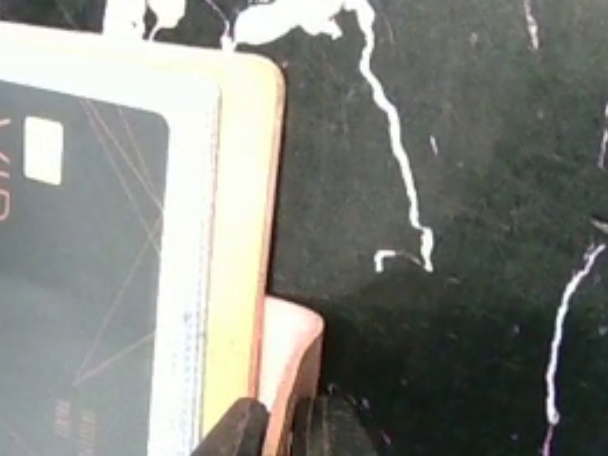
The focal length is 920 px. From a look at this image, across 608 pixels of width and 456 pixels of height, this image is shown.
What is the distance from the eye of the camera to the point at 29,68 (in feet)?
0.55

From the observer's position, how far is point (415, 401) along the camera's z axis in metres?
0.15

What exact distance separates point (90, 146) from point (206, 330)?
3.8 cm

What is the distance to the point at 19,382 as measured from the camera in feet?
0.60

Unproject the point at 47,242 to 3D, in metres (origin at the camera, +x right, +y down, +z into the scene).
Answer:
(-0.047, 0.003, 0.172)

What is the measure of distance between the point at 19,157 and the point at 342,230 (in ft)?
0.20

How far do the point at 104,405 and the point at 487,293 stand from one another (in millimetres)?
76

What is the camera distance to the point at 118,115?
16.2 cm

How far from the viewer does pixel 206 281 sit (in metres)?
0.16

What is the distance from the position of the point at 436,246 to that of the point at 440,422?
3.0 cm

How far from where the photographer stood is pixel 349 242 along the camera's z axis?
15.5 centimetres

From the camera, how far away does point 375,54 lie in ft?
0.48

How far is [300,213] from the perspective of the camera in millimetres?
158

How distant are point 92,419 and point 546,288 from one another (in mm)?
90

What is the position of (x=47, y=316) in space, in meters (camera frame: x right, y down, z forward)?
(-0.048, 0.017, 0.175)

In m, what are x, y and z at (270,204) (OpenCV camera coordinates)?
(-0.006, -0.004, 0.158)

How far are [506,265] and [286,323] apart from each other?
0.131 feet

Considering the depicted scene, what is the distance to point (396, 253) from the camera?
15.1 centimetres
